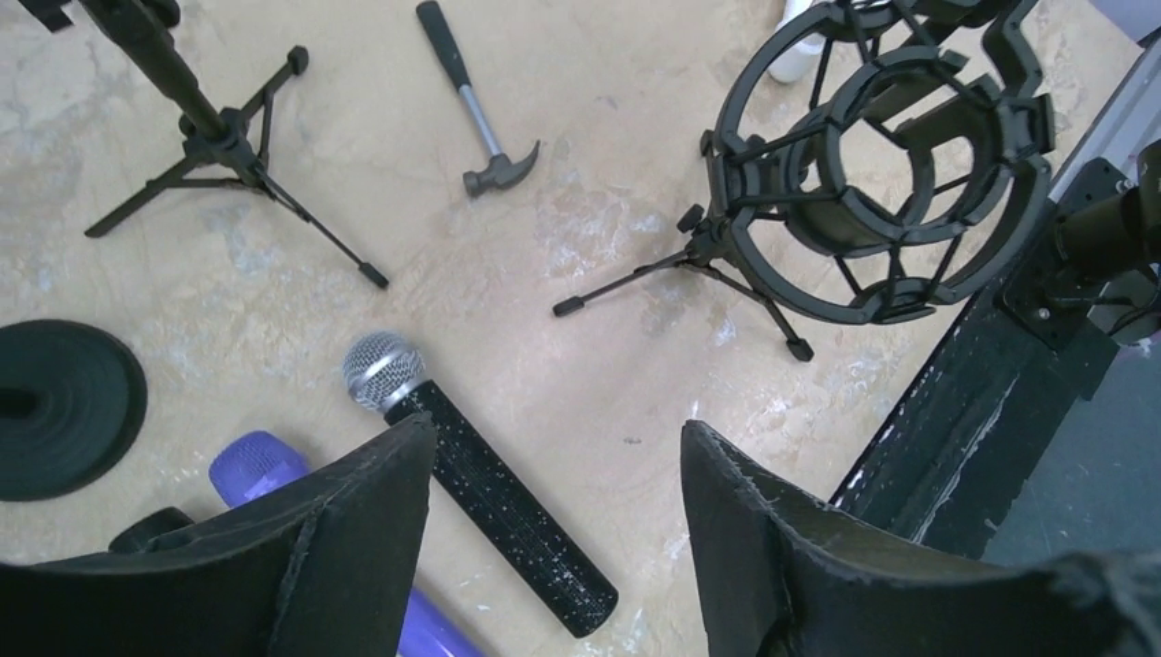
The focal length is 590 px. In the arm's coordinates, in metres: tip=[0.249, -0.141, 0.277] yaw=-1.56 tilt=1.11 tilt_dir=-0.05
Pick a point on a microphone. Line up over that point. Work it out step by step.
Microphone: at (479, 487)
Where the gripper would land: (522, 470)
Offset right in the image ≈ -0.026 m
Offset up in the image ≈ -0.012 m
Image right, in the arm's axes = (cos(yaw), sin(yaw)) = (cos(-1.56), sin(-1.56)) = (0.011, -1.000)
Image up, in the arm's axes = (-sin(yaw), cos(yaw)) = (1.000, 0.011)
Move = offset right × image right + offset up × image up = -0.026 × (0.011, -1.000) + (-0.012) × (1.000, 0.011) = (-0.012, 0.026) m
New position = tip + move = (0.249, -0.141) + (-0.012, 0.026) = (0.237, -0.115) m
Length of the move = √((-0.012)² + 0.026²) = 0.029 m
Lined up before the move (within 0.02 m)? 0.029 ≥ 0.02, so no
